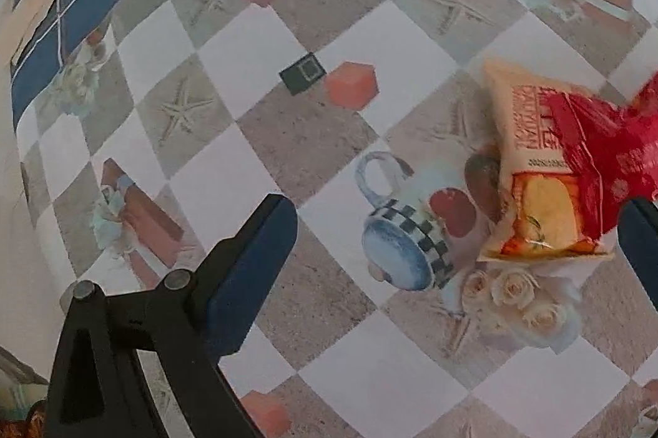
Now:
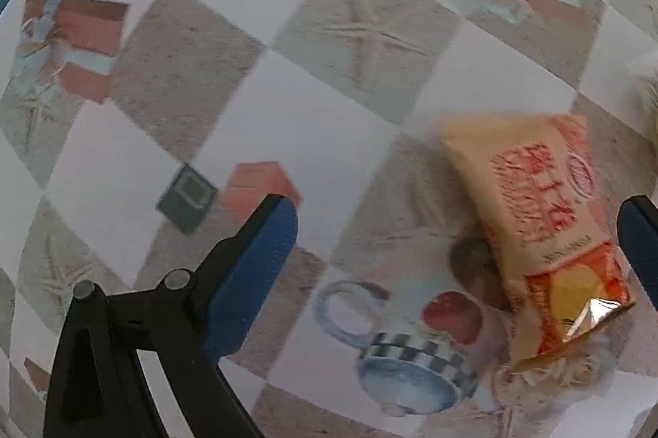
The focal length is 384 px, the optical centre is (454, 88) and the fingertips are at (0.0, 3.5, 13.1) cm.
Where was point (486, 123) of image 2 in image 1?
[520, 69]
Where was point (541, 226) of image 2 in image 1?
[534, 138]
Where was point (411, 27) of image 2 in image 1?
[488, 7]
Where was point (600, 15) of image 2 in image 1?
[643, 31]
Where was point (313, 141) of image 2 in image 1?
[399, 59]
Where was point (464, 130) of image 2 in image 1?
[502, 67]
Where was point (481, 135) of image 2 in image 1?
[512, 74]
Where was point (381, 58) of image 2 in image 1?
[461, 22]
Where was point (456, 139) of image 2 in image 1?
[493, 70]
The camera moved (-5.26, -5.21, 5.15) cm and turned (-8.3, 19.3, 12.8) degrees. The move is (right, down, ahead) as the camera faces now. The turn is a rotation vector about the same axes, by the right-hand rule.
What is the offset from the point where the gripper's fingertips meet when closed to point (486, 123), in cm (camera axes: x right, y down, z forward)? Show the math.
Match in image 1: (520, 69)
Lens distortion: small
With the camera's turn undone = (520, 69) rotated by (8.3, -19.3, -12.8) degrees = (378, 12)
Disparity in y = 12 − 123 = -111 px
Pixels from centre = 12 − 88 = -76 px
Depth = (focal length × move down − pixels from centre × move ahead) / disparity = (384 × (-5.21) − (-76) × 5.15) / (-111) = (-2000.64 − (-391.4)) / (-111) = -1609.24 / (-111) = 14.5 cm
Right of the camera = (x − centre x) × depth / focal length = (486 − 454) × 14.5 / 384 = 1.2 cm
Down from the camera = (y − centre y) × depth / focal length = (123 − 88) × 14.5 / 384 = 1.3 cm
From the fingertips = (right, down, depth) − fingertips = (1.2, 1.3, 14.5) − (0.0, 3.5, 13.1) = (1.2, -2.2, 1.4) cm
Between the fingers? no
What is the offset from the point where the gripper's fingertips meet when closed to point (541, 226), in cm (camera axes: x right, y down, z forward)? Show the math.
Match in image 1: (534, 138)
Lens distortion: small
With the camera's turn undone = (534, 138) rotated by (8.3, -19.3, -12.8) degrees = (407, 78)
Disparity in y = 78 − 226 = -148 px
Pixels from centre = 78 − 88 = -10 px
Depth = (focal length × move down − pixels from centre × move ahead) / disparity = (384 × (-5.21) − (-10) × 5.15) / (-148) = (-2000.64 − (-51.5)) / (-148) = -1949.14 / (-148) = 13.2 cm
Right of the camera ≈ 3.2 cm
Down from the camera ≈ 5.0 cm
From the fingertips = (right, down, depth) − fingertips = (3.2, 5.0, 13.2) − (0.0, 3.5, 13.1) = (3.2, 1.5, 0.1) cm
Between the fingers? maybe
